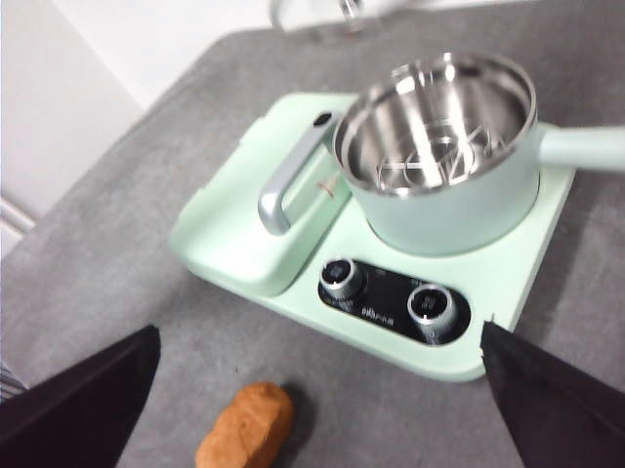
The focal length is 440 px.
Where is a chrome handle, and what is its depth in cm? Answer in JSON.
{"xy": [271, 214], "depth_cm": 39.6}
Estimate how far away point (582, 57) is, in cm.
51.8
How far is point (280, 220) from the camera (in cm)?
40.1
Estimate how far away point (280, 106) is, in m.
0.549
